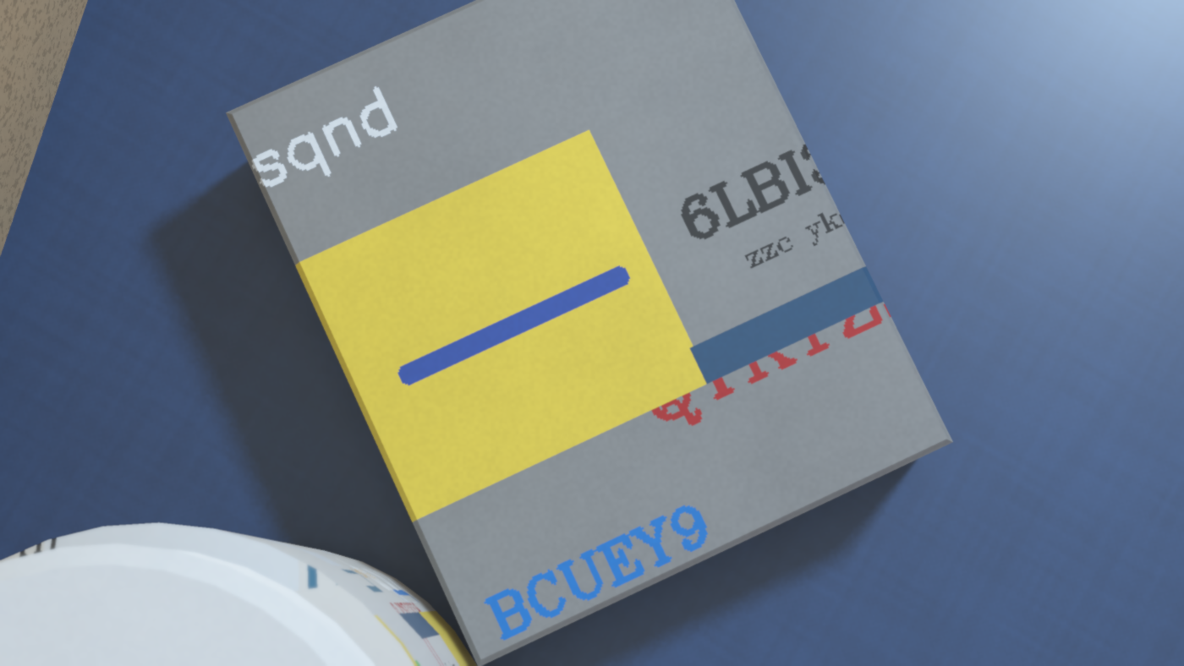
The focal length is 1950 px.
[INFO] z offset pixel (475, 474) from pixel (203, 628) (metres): 0.091
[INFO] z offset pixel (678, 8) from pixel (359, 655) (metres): 0.092
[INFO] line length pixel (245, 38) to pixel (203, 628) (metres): 0.149
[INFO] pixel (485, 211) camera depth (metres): 0.279
